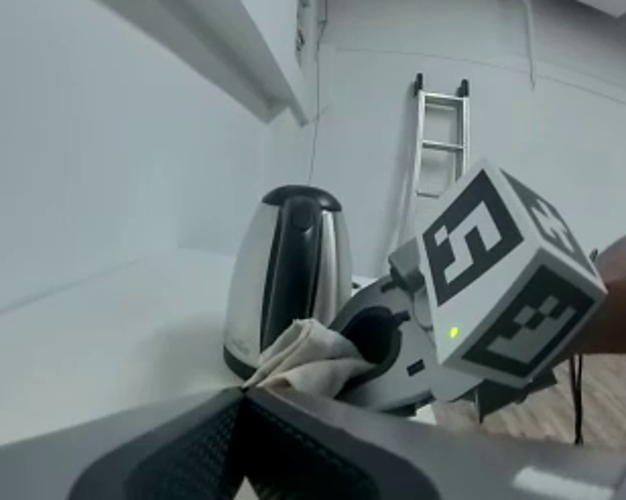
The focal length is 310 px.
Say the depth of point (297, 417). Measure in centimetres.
Roughly 8.7 centimetres.

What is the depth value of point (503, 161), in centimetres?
Close to 216.9 centimetres.

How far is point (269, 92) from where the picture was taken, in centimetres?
About 145.3 centimetres.

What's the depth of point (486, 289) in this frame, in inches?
Depth: 4.6 inches.

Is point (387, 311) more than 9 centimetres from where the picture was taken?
yes

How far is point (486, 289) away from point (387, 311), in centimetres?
~9.3 centimetres

